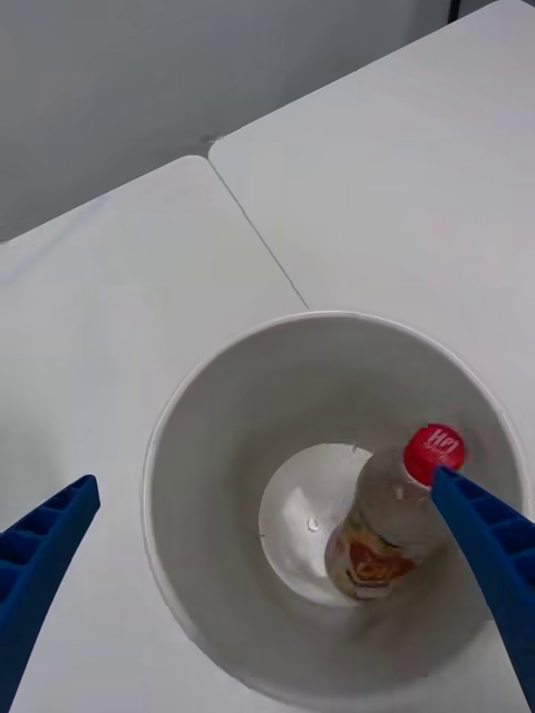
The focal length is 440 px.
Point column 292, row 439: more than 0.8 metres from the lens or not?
no

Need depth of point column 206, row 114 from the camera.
0.794 metres

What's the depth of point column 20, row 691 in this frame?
0.408 metres

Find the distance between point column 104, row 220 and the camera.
0.688 metres

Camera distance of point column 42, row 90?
0.629 metres

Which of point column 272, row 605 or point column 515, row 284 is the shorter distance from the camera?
point column 272, row 605

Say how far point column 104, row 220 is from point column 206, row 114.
0.292 metres

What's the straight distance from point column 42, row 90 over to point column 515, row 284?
0.704 metres

